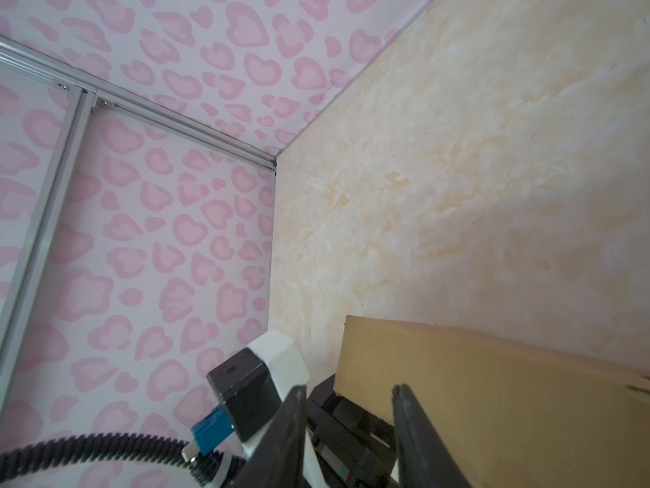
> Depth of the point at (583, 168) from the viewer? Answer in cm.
Around 21.5 centimeters.
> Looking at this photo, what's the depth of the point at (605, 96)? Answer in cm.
Around 21.1 centimeters.
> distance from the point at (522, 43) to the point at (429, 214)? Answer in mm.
Around 193 millimeters.
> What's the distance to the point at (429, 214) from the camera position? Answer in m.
Around 0.333 meters.
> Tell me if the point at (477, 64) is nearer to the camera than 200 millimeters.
No.
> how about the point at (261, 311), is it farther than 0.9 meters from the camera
No.
